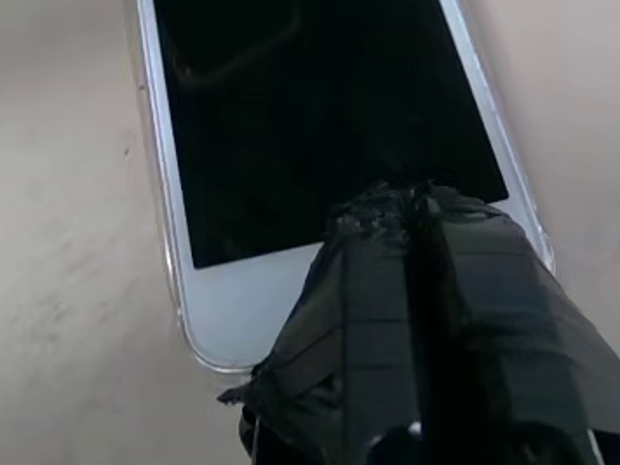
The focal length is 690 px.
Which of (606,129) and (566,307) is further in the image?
(606,129)

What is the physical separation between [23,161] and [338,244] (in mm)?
67

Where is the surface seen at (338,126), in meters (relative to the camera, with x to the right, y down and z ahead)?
(0.005, -0.018, 0.116)

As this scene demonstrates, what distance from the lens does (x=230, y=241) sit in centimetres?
11.3

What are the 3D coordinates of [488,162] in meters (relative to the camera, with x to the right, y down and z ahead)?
(0.030, -0.012, 0.114)

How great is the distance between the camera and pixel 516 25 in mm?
119

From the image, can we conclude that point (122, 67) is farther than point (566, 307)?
Yes

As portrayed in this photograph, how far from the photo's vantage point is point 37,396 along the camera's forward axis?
109 mm

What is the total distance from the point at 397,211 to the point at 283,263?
3.2 cm

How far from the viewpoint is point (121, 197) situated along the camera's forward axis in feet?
0.379

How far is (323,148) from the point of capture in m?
0.115

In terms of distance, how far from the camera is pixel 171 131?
0.118m

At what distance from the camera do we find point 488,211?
8.5 centimetres

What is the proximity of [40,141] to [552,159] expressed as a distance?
0.087 metres

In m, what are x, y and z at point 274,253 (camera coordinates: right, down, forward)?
(-0.006, 0.003, 0.111)

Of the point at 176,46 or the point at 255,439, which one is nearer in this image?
the point at 255,439

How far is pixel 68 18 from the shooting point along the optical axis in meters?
0.123

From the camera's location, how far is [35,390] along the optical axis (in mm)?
109

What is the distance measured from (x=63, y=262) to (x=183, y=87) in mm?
35

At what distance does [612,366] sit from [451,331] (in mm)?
15

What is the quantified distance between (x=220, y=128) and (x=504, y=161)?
0.048 meters
